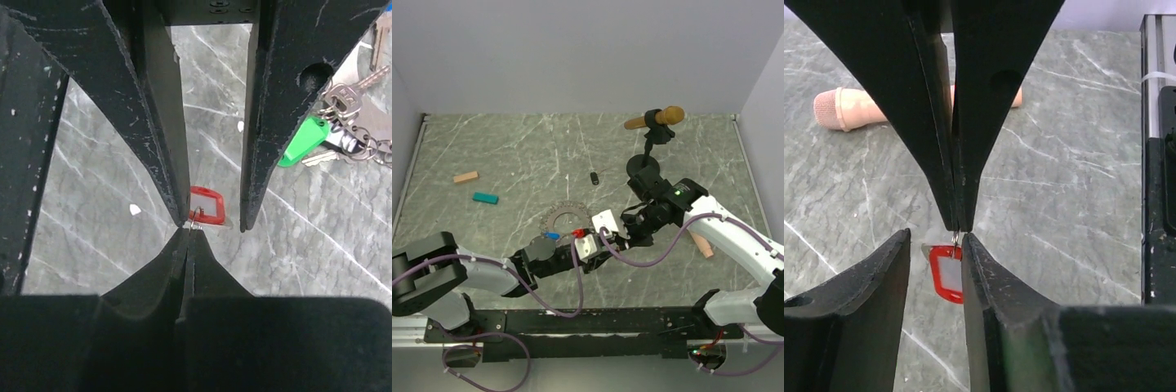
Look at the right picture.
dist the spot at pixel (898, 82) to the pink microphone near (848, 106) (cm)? 32.7 centimetres
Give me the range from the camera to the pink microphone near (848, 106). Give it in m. 0.377 metres
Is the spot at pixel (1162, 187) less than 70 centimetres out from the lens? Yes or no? yes
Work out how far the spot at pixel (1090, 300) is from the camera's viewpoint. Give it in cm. 26.8 centimetres
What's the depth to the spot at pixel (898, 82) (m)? 0.084 metres
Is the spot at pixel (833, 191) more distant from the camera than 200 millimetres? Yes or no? yes
